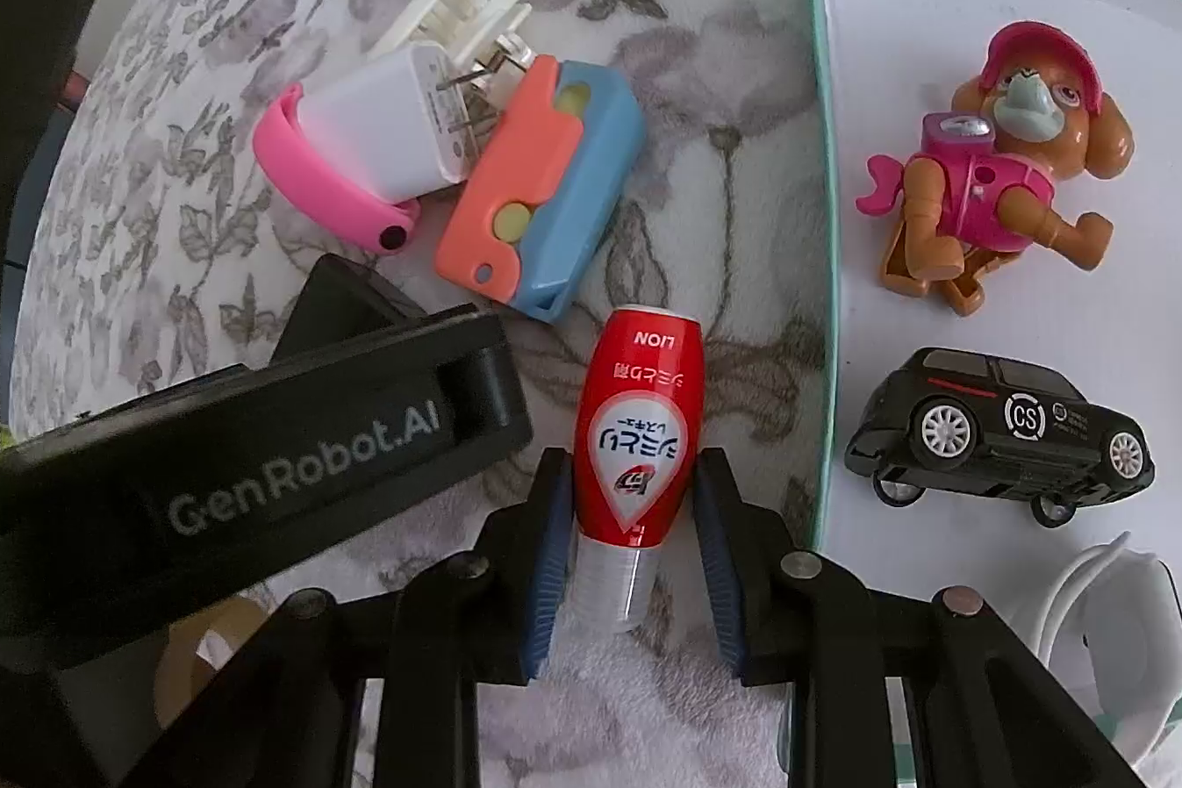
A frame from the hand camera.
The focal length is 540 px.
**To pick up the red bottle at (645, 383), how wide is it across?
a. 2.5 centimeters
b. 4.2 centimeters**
a

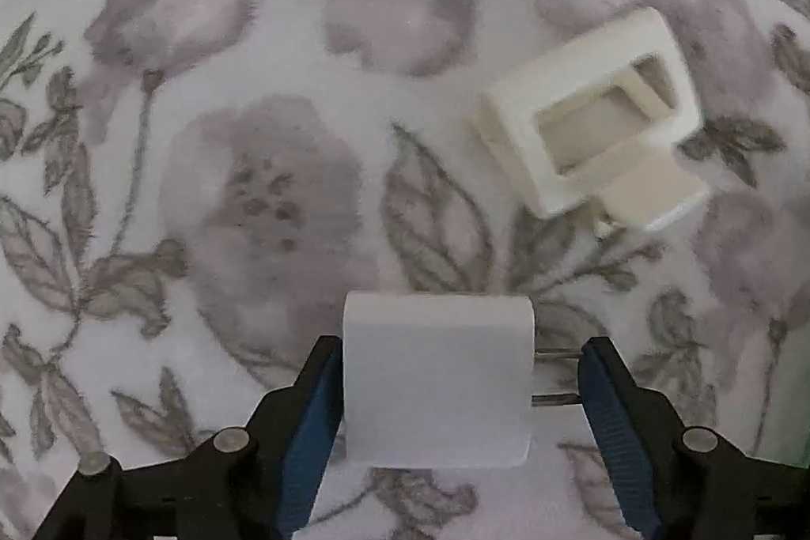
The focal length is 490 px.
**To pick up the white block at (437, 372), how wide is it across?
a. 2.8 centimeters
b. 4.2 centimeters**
b

